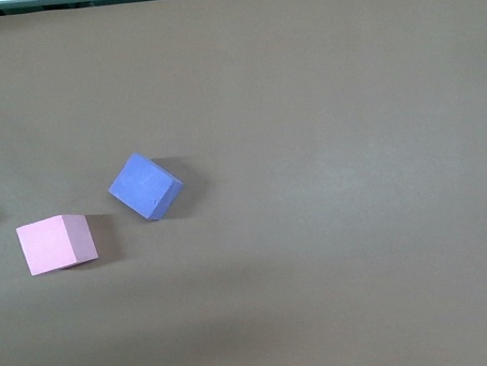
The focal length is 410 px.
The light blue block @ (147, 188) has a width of 7.2 centimeters.
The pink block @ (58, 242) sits 50.1 centimeters from the camera.
